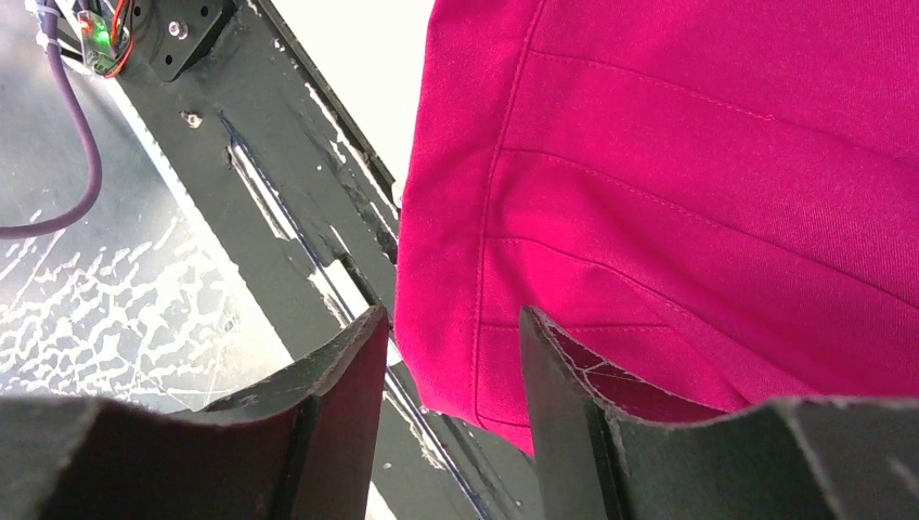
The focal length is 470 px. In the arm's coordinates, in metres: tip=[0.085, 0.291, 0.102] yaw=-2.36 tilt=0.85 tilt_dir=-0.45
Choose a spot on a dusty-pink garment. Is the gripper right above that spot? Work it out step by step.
Dusty-pink garment: at (661, 190)
Spot straight below the gripper: (506, 285)
Error right in the picture ~ 0.063 m
Error up in the picture ~ 0.041 m
Picture right, in the arm's axes = (cos(yaw), sin(yaw)) = (cos(-2.36), sin(-2.36)) = (-0.710, -0.704)
Picture up, in the arm's axes = (-sin(yaw), cos(yaw)) = (0.704, -0.710)
Move = error right * picture right + error up * picture up = 0.063 * (-0.710, -0.704) + 0.041 * (0.704, -0.710) = (-0.016, -0.073) m
New position = tip + move = (0.085, 0.291) + (-0.016, -0.073) = (0.069, 0.218) m
Length of the move = sqrt((-0.016)**2 + (-0.073)**2) = 0.075 m
Lined up (within 0.02 m)? 0.075 >= 0.02, so no
